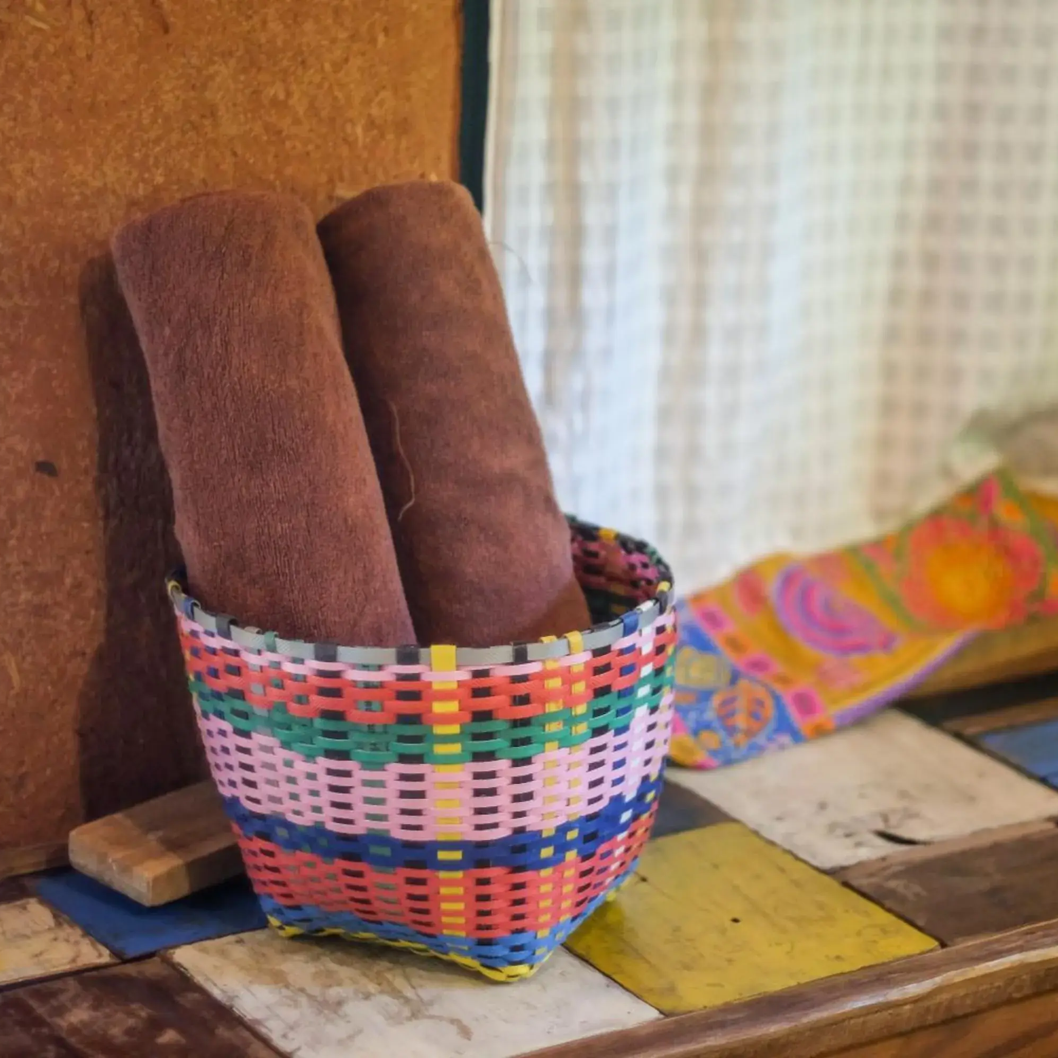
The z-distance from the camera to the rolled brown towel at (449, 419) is 1021 millimetres.
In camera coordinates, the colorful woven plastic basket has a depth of 958 millimetres.
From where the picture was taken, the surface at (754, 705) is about 1208 millimetres away.
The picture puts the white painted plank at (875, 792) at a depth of 1170 millimetres.
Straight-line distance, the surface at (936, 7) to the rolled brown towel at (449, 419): 325 millimetres.
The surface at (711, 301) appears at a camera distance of 1176 millimetres.
